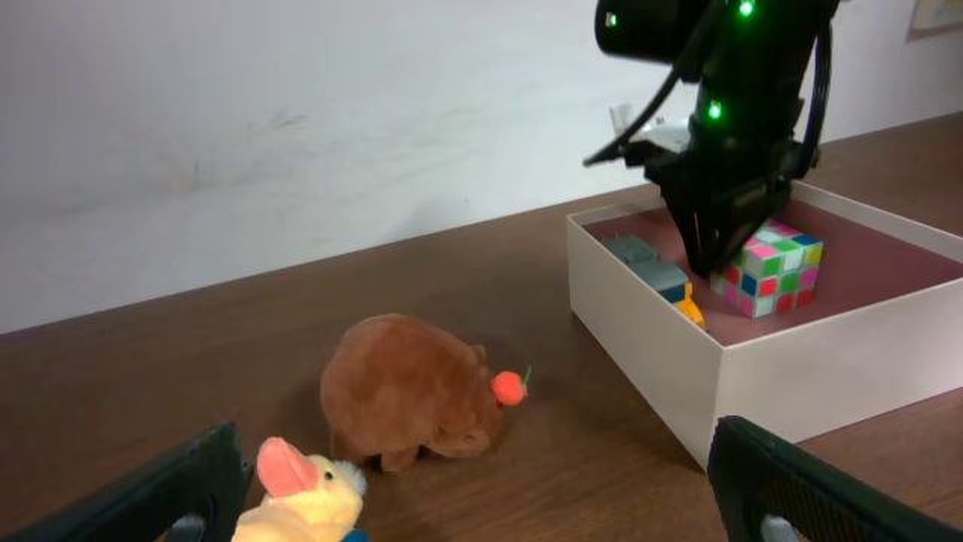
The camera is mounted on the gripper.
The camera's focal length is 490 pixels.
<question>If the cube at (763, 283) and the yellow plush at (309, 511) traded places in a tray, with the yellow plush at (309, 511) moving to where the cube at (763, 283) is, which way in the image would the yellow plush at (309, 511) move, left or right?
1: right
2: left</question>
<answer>1</answer>
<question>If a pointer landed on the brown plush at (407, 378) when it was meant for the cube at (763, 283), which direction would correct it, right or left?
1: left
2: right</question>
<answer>2</answer>
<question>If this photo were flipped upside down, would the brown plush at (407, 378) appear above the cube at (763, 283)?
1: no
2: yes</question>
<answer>2</answer>
